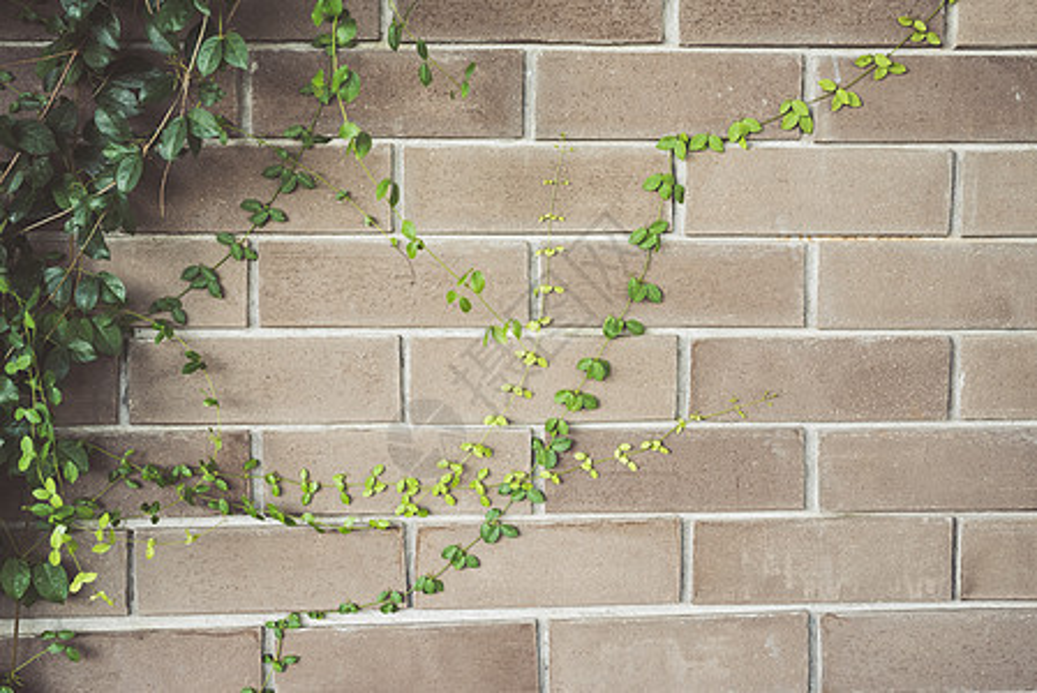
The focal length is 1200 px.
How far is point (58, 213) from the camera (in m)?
0.901
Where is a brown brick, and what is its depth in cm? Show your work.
Pixel: (495, 366)
Endpoints: (412, 379), (673, 379)
Apparent size = 673 - 412 = 261 px
True size: about 20.3 cm
Depth = focal length * true size / apparent size = 1200 * 20.3 / 261 = 93.3 cm
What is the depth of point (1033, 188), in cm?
93.5
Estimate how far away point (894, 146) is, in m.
0.933
